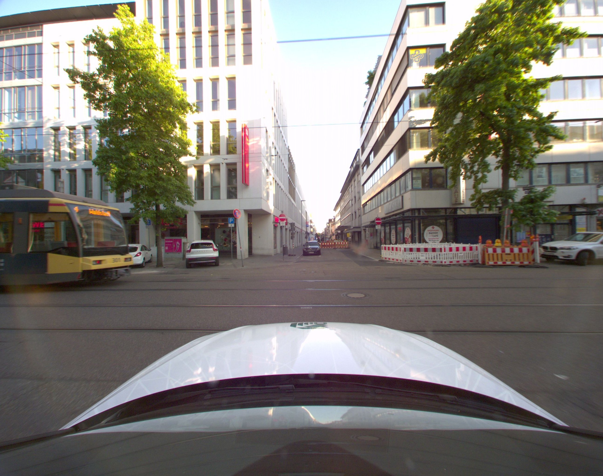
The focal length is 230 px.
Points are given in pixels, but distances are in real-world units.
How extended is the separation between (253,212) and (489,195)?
53.9 feet

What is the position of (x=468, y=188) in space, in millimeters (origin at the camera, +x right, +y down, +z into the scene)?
(12035, -3550, 16725)

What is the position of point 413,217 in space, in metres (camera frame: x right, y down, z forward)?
(7.73, -1.37, 16.11)

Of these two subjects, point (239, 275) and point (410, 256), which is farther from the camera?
point (410, 256)

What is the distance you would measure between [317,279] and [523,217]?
1257cm

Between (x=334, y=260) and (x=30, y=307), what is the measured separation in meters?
13.8

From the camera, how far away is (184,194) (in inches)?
610

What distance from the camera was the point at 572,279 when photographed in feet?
24.8

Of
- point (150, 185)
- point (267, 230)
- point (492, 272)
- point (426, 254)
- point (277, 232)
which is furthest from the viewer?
point (277, 232)

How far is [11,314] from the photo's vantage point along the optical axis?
5035 millimetres

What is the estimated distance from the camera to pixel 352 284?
752 cm

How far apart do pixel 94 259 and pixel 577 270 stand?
61.9ft

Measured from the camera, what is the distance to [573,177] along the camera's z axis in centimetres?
1697

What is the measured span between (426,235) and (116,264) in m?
18.5

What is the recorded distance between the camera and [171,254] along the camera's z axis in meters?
17.1

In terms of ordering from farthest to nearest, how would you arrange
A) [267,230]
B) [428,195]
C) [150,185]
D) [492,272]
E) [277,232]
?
1. [277,232]
2. [267,230]
3. [428,195]
4. [150,185]
5. [492,272]

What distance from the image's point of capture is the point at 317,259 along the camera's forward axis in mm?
17985

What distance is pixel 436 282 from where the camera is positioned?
7562 mm

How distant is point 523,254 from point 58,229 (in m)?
22.1

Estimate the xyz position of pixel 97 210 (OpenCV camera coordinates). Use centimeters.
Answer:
(-731, -92, 793)

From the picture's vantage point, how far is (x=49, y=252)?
23.3 ft

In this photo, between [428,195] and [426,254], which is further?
[428,195]
